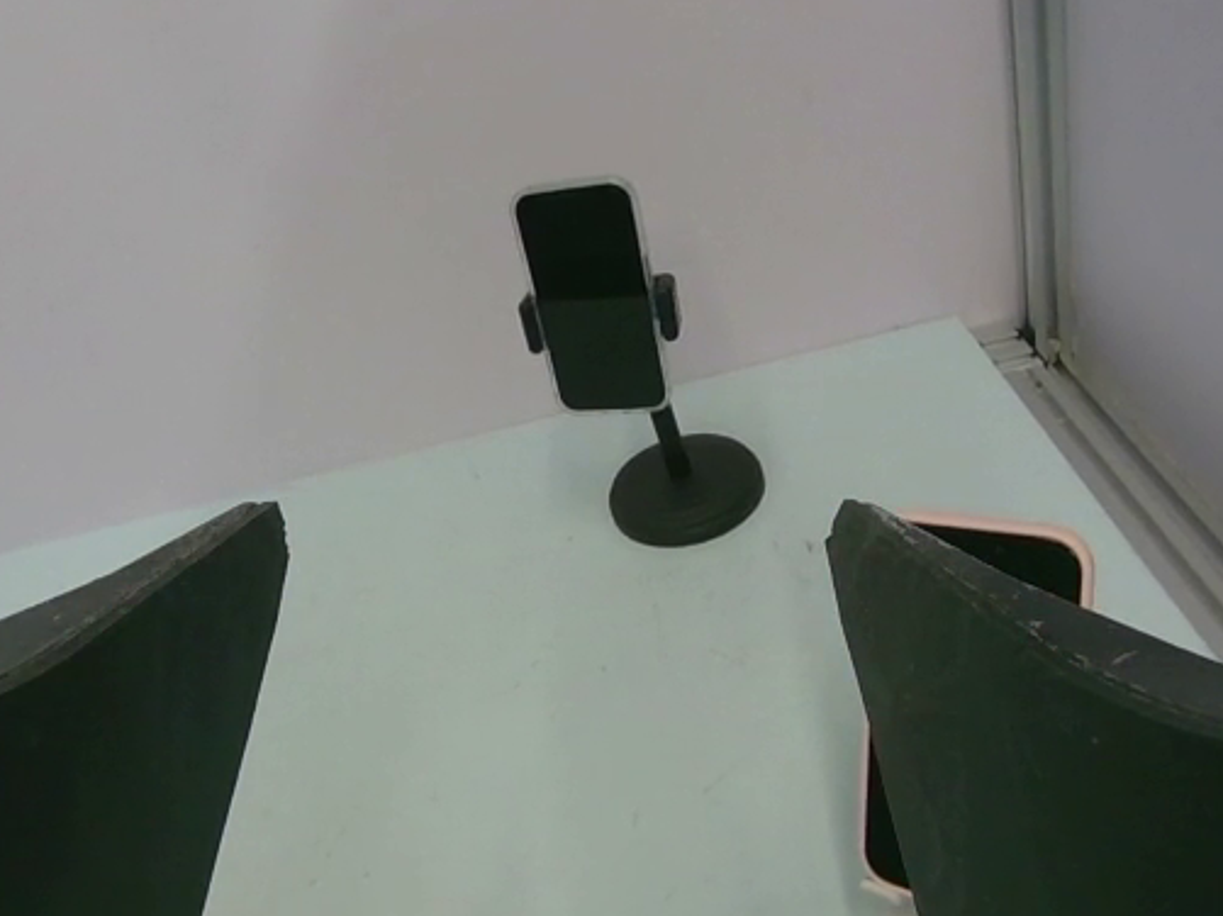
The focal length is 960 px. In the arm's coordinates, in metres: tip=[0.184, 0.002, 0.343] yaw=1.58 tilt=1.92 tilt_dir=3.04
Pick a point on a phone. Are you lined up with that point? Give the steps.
Phone: pixel (581, 232)
Where the gripper would land, going straight down: below the image
Gap right in the image ≈ -0.018 m
Gap up in the image ≈ 0.398 m
Image right, in the arm's axes = (cos(yaw), sin(yaw)) = (cos(1.58), sin(1.58)) = (-0.009, 1.000)
Image up, in the arm's axes = (-sin(yaw), cos(yaw)) = (-1.000, -0.009)
Move = gap right * image right + gap up * image up = -0.018 * (-0.009, 1.000) + 0.398 * (-1.000, -0.009) = (-0.398, -0.022) m
Goal = tip + move = (0.184, 0.002) + (-0.398, -0.022) = (-0.214, -0.020) m
Distance to move = sqrt((-0.398)^2 + (-0.022)^2) = 0.399 m
Lined up (within 0.02 m)? 0.399 >= 0.02, so no
